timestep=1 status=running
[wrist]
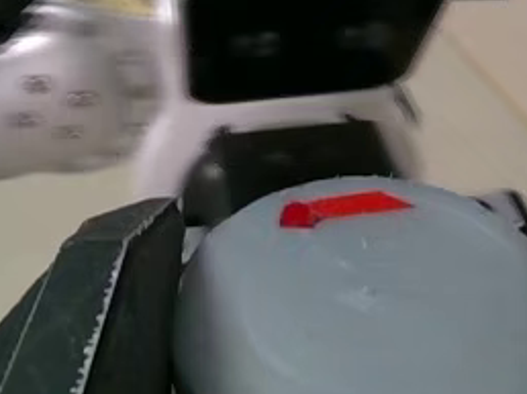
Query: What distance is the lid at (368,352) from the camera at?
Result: approx. 0.087 m
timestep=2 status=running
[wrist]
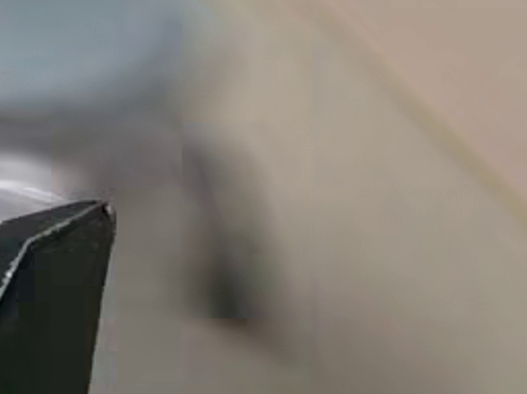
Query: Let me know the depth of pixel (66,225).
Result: approx. 0.088 m
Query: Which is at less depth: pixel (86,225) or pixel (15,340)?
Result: pixel (15,340)
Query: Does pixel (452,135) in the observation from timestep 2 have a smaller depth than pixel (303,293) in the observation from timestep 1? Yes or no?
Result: no
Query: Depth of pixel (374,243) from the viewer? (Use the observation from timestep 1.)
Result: approx. 0.100 m
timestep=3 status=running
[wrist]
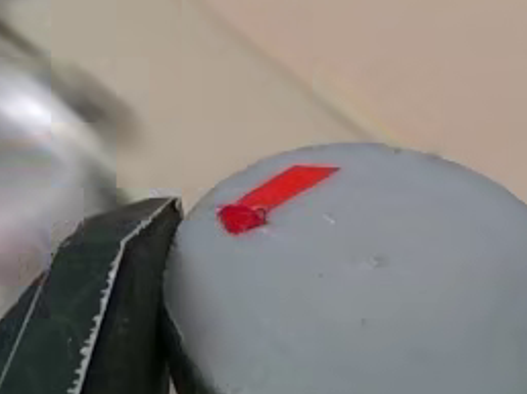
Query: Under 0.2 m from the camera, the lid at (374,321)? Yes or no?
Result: yes
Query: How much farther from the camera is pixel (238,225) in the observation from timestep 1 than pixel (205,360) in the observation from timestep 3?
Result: 0.025 m
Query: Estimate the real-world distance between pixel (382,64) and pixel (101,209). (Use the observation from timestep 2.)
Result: approx. 0.430 m
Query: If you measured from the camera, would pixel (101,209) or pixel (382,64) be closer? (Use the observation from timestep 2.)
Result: pixel (101,209)
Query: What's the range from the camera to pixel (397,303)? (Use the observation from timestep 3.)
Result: approx. 0.085 m
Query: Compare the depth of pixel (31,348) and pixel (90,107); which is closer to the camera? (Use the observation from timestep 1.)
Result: pixel (31,348)
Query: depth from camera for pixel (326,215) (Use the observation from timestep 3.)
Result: approx. 0.098 m
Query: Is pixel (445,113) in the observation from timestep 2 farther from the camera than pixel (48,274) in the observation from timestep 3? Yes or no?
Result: yes
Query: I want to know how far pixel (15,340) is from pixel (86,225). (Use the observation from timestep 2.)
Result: approx. 0.025 m
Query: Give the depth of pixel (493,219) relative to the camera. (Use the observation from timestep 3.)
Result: approx. 0.097 m
